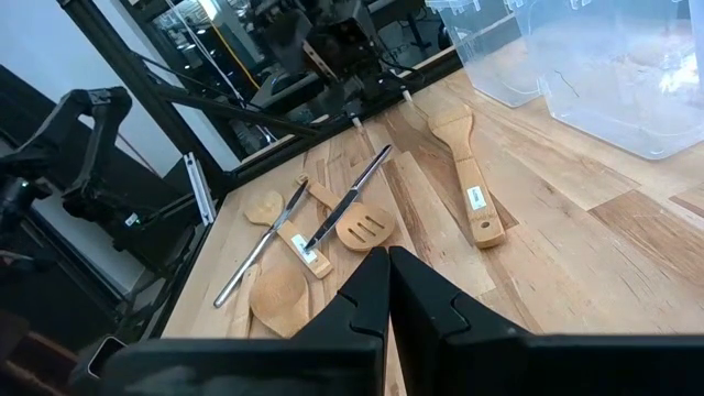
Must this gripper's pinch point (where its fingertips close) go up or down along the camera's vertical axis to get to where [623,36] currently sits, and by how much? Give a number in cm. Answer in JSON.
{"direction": "up", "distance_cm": 12.3}

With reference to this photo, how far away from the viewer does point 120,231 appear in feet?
2.525

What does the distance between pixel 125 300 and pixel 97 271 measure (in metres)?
0.309

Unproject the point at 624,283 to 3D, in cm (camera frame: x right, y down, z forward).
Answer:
(16.3, 5.2, 21.6)

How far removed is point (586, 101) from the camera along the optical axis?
0.312 m

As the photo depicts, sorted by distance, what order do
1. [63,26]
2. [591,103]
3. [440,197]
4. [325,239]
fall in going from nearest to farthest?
[591,103] → [440,197] → [325,239] → [63,26]

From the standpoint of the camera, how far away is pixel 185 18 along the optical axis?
3.347 metres

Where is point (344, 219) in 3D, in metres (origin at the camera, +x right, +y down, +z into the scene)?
(-0.016, 0.024, 0.424)

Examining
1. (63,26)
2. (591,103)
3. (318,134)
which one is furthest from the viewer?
(63,26)

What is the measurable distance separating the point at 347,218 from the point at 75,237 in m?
3.073

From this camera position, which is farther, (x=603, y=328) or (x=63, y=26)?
(x=63, y=26)

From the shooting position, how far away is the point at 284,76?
1.134m

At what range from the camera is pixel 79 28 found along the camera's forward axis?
0.582m

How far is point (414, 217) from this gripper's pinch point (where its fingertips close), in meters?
0.267

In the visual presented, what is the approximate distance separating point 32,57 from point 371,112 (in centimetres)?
361.9

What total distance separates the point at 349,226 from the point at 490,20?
0.279m

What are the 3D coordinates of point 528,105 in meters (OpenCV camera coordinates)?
(0.213, -0.118, 0.444)

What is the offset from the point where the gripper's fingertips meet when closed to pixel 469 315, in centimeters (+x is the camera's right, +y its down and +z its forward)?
(0.9, 0.2, -4.5)

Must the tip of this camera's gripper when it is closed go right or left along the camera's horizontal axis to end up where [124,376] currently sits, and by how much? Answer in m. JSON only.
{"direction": "left", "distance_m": 0.034}

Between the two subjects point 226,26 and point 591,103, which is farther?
point 226,26

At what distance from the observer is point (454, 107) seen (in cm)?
53.4

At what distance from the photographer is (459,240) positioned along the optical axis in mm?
313

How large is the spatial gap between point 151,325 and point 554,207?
1.545 feet

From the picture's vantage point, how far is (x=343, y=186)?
0.508m

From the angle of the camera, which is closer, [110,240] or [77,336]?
[110,240]

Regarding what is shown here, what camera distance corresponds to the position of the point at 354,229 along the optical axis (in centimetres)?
40.0

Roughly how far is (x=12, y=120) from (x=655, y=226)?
3.274 m
